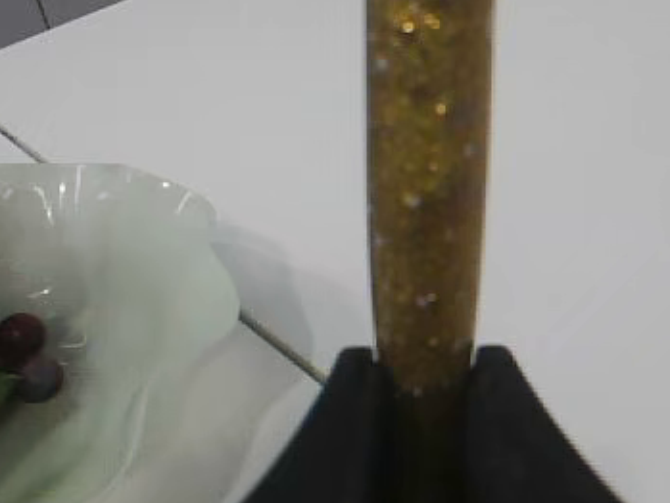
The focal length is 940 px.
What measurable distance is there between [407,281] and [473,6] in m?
0.030

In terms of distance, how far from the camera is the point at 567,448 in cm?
9.1

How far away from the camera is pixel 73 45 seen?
696mm

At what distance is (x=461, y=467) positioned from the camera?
110 mm

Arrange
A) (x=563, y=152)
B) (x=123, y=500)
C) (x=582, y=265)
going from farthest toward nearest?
(x=563, y=152), (x=582, y=265), (x=123, y=500)

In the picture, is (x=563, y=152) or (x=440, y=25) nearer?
(x=440, y=25)

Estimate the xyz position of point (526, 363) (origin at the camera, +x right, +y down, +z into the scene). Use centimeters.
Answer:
(7.5, 4.4, 36.5)

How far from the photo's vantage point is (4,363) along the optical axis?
379 millimetres

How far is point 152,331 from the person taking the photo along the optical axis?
1.315 ft

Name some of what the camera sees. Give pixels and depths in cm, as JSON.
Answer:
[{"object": "gold glitter glue pen", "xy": [429, 137], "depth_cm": 9.6}]

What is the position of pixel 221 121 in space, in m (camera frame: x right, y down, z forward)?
(-0.067, -0.077, 0.564)

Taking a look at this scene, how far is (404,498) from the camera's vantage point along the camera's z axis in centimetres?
11.0

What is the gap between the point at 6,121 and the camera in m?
0.614

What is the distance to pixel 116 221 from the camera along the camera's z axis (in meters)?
0.424

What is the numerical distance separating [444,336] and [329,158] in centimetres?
41.2

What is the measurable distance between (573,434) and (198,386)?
151 mm

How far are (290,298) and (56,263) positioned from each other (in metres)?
0.106

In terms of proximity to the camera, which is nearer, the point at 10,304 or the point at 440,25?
the point at 440,25
